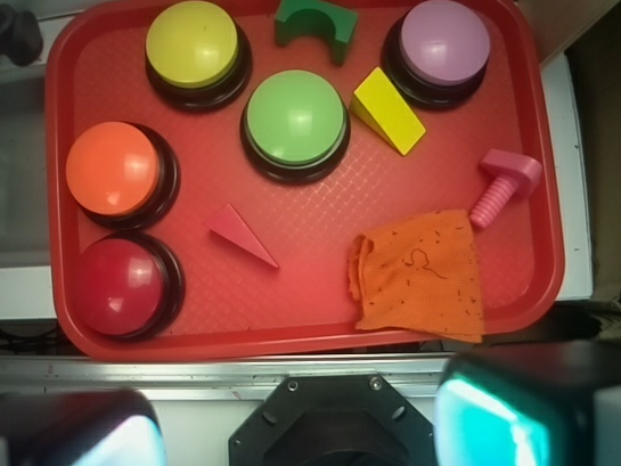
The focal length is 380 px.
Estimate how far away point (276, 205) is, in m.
0.302
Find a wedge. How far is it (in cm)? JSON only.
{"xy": [244, 236], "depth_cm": 27.6}
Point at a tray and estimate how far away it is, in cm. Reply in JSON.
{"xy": [301, 333], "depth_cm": 29.1}
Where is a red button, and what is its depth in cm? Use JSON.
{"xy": [121, 286], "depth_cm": 26.1}
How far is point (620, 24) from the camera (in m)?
0.273
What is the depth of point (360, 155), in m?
0.304
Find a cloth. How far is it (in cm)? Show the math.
Pixel: (419, 275)
Edge pixels: (349, 282), (479, 275)
Span in the image = √((479 - 349)² + (282 - 275)²) = 130 px
Real span ≈ 10.2 cm
Distance = focal length · real span / span in the image = 380 · 10.2 / 130 = 29.8 cm
